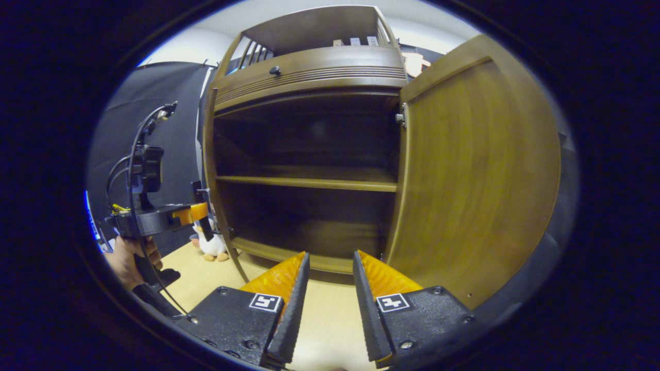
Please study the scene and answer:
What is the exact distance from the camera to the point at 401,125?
0.905ft

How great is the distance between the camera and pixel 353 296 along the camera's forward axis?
0.403 meters

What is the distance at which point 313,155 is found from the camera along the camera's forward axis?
626 millimetres

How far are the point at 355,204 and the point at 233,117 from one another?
60.9 centimetres

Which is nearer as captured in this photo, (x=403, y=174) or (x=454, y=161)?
(x=454, y=161)

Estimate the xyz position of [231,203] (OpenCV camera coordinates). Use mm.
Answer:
(-365, 59, 531)

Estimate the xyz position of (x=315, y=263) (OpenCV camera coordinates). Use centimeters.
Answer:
(-4.6, 25.5, 45.3)

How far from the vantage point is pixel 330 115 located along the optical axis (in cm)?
56.4

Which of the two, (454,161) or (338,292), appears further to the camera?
(338,292)

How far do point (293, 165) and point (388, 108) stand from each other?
0.408 metres

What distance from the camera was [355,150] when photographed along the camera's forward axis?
59.8 centimetres

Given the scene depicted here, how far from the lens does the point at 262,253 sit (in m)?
0.471

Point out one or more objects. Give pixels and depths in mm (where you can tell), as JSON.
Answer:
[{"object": "brown wooden shoe cabinet", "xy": [309, 66], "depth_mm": 261}, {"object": "light table", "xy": [325, 319]}]

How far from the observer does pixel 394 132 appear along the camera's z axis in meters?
0.381

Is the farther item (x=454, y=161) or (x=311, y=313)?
(x=311, y=313)

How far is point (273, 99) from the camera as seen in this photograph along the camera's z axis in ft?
0.996

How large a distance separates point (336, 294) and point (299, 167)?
492 mm

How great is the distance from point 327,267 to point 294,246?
15.8 cm
